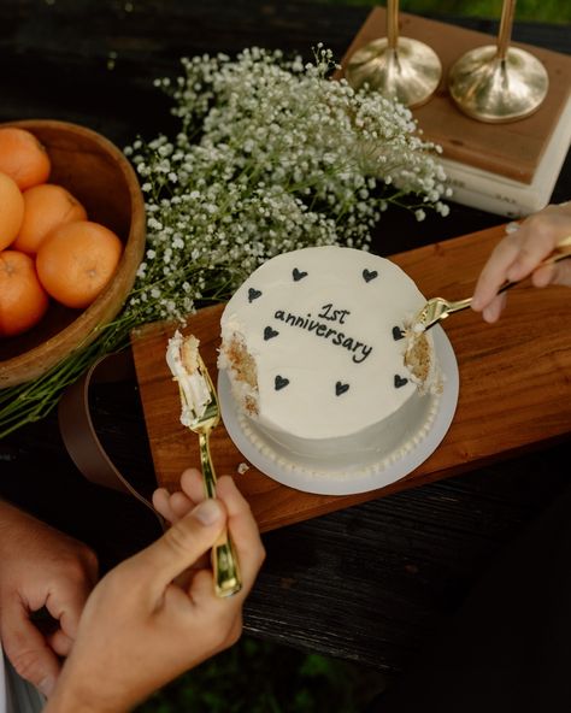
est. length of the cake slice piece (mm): 72
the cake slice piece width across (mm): 23
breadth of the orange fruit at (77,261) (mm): 72
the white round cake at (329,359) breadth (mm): 168
